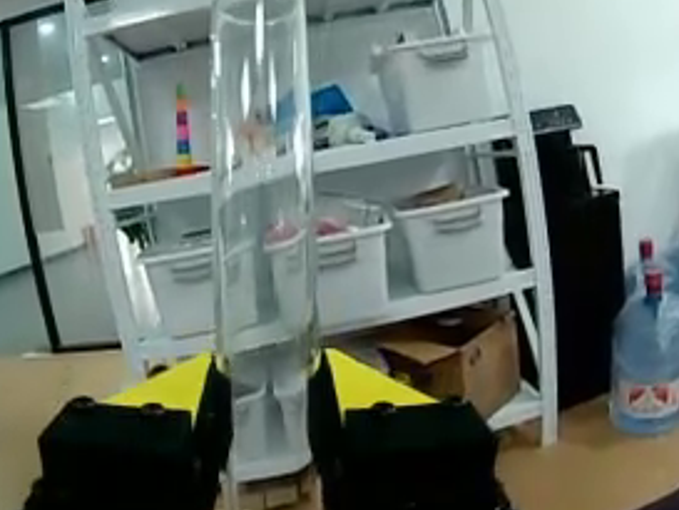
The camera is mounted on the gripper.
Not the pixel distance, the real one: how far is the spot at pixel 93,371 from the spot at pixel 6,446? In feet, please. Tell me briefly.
~3 feet
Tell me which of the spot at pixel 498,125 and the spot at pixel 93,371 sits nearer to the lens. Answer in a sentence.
It's the spot at pixel 498,125.
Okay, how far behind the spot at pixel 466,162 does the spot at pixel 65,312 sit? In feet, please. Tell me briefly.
4 feet more distance.
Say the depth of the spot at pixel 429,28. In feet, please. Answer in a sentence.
It's 6 feet away.
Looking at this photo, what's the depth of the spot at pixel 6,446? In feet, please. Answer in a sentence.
That's 6 feet.
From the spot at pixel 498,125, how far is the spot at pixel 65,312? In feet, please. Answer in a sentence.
That's roughly 10 feet.
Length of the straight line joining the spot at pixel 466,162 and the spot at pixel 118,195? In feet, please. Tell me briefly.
Close to 4 feet.
